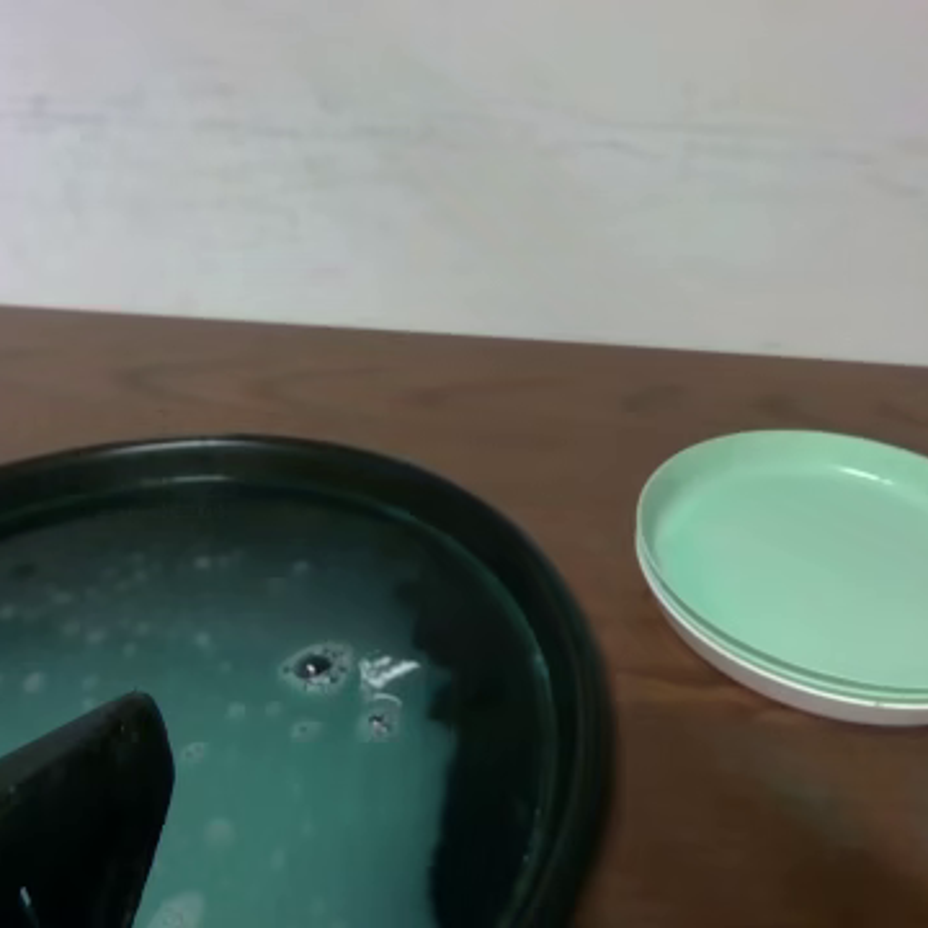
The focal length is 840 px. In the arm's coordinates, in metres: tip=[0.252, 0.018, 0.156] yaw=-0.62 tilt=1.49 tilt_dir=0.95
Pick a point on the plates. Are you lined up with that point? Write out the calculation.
Plates: at (854, 568)
Spot straight below the gripper: below the image
Gap right in the image ≈ 0.131 m
Gap up in the image ≈ 0.246 m
Image right, in the arm's axes = (cos(yaw), sin(yaw)) = (cos(-0.62), sin(-0.62)) = (0.814, -0.581)
Image up, in the arm's axes = (-sin(yaw), cos(yaw)) = (0.581, 0.814)
Move = gap right × image right + gap up × image up = 0.131 × (0.814, -0.581) + 0.246 × (0.581, 0.814) = (0.250, 0.124) m
Target = tip + move = (0.252, 0.018) + (0.250, 0.124) = (0.502, 0.142) m
Length of the move = √(0.250² + 0.124²) = 0.279 m
Lined up (within 0.02 m)? 0.279 ≥ 0.02, so no
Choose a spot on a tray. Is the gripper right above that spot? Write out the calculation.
Tray: at (558, 648)
Spot straight below the gripper: below the image
Gap right in the image ≈ -0.004 m
Gap up in the image ≈ 0.181 m
Image right, in the arm's axes = (cos(yaw), sin(yaw)) = (cos(-0.62), sin(-0.62)) = (0.814, -0.581)
Image up, in the arm's axes = (-sin(yaw), cos(yaw)) = (0.581, 0.814)
Move = gap right × image right + gap up × image up = -0.004 × (0.814, -0.581) + 0.181 × (0.581, 0.814) = (0.102, 0.150) m
Target = tip + move = (0.252, 0.018) + (0.102, 0.150) = (0.354, 0.168) m
Length of the move = √(0.102² + 0.150²) = 0.181 m
Lined up (within 0.02 m)? 0.181 ≥ 0.02, so no
